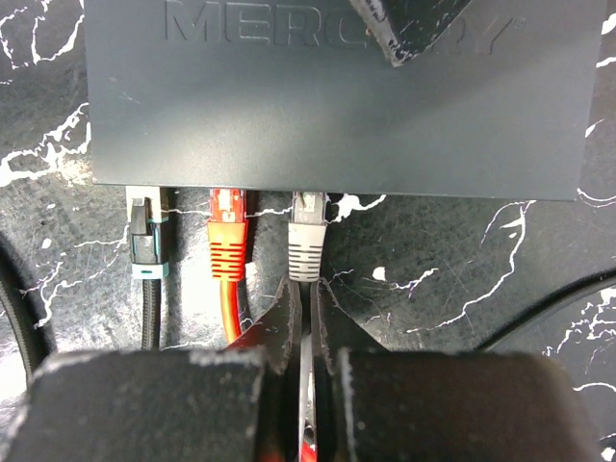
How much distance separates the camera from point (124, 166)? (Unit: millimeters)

118 mm

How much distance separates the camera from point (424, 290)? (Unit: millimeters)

153 mm

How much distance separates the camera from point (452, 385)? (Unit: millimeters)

32 mm

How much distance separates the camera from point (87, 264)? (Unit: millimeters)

149 mm

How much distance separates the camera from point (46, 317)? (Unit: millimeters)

152 mm

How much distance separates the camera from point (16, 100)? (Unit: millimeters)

138 mm

